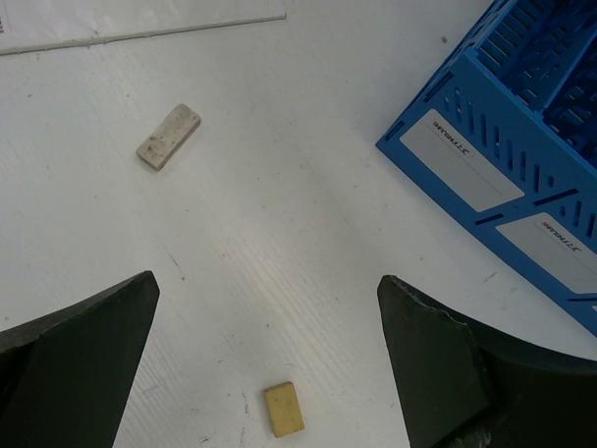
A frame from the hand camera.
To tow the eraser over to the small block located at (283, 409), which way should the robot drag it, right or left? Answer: Right.
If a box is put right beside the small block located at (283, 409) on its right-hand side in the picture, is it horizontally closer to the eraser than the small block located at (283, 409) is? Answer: No.
